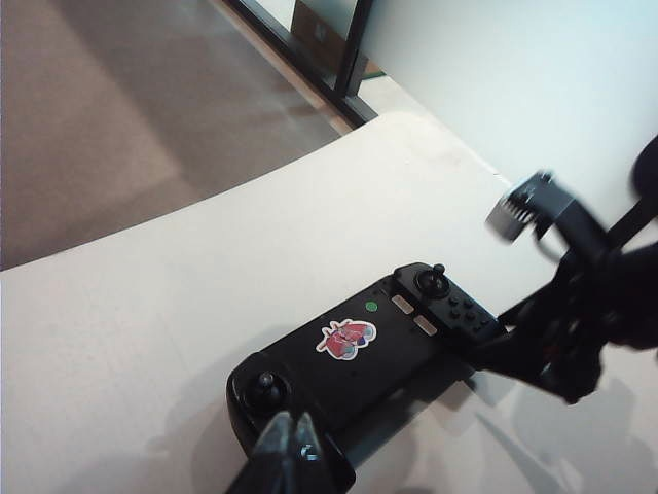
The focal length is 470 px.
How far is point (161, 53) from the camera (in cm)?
182.6
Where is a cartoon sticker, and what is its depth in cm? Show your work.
Pixel: (345, 337)
Endpoints: (323, 336), (368, 343)
Size in pixels = √((368 - 323)² + (343 - 336)²) = 46 px
Physical size ≈ 3.5 cm
Depth = focal length × physical size / size in pixels = 470 × 3.5 / 46 = 35.8 cm
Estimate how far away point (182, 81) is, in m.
1.752
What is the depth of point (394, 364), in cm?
35.4
